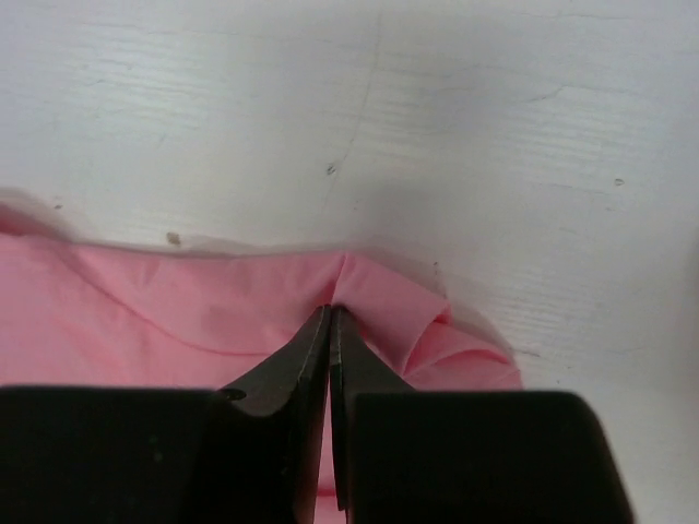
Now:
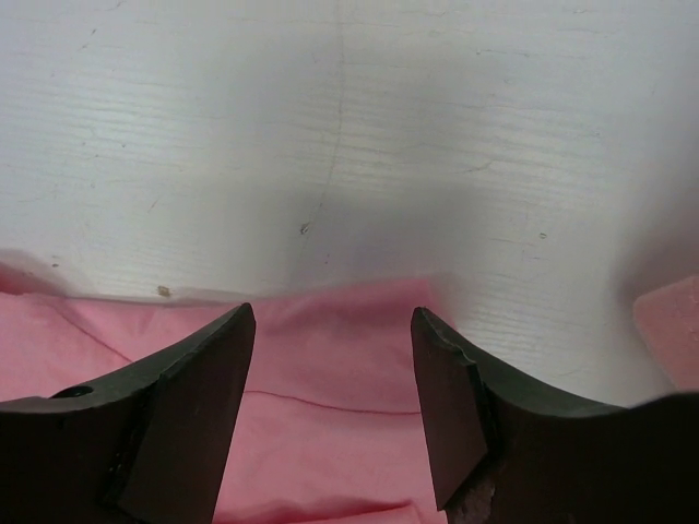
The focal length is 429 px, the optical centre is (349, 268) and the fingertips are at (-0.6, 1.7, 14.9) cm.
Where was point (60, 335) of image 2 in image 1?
[61, 282]
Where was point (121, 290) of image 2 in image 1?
[127, 237]
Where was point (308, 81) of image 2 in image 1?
out of view
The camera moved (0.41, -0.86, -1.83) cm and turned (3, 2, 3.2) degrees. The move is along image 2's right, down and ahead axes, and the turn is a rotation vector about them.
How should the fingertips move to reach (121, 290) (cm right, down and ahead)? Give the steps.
Same point in image 1: (127, 237)
Lens distortion: small
Without the rotation = (127, 237) rotated by (-3, -2, -3.2) degrees = (107, 272)
Shift in y = 272 - 290 = -18 px
Pixels from centre = 272 - 268 = 4 px
Depth = (focal length * move down - pixels from centre * move ahead) / shift = (429 * (-0.86) - 4 * (-1.83)) / (-18) = (-368.94 - (-7.32)) / (-18) = -361.62 / (-18) = 20.1 cm
Right of the camera = (x - centre x) * depth / focal length = (121 - 349) * 20.1 / 429 = -10.7 cm
Down from the camera = (y - centre y) * depth / focal length = (290 - 268) * 20.1 / 429 = 1.0 cm
From the fingertips = (right, down, depth) - fingertips = (-10.7, 1.0, 20.1) - (-0.6, 1.7, 14.9) = (-10.1, -0.7, 5.2) cm
Between the fingers? no
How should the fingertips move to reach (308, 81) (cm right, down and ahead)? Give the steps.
Same point in image 1: out of view, so can't triangulate
Depth ~ 15.6 cm
Right of the camera = (x - centre x) * depth / focal length = (308 - 349) * 15.6 / 429 = -1.5 cm
Down from the camera = (y - centre y) * depth / focal length = (81 - 268) * 15.6 / 429 = -6.8 cm
From the fingertips = (right, down, depth) - fingertips = (-1.5, -6.8, 15.6) - (-0.6, 1.7, 14.9) = (-0.9, -8.5, 0.7) cm
Between the fingers? no
